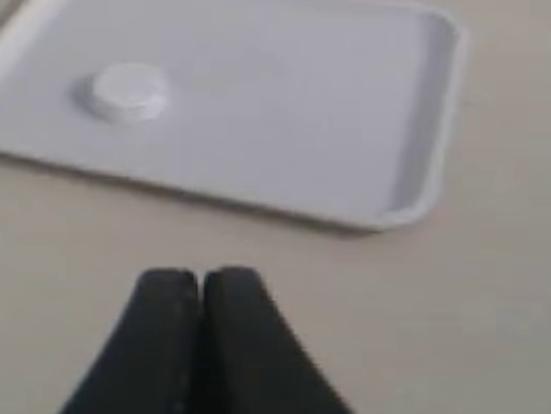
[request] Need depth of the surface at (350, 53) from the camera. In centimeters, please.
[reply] ~60.1 cm.
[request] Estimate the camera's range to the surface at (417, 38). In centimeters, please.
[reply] ~61.5 cm.
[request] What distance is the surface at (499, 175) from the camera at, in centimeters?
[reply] ~53.1 cm.
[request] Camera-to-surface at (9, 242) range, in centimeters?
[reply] ~47.5 cm.
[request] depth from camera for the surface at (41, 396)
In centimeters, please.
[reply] ~41.8 cm.
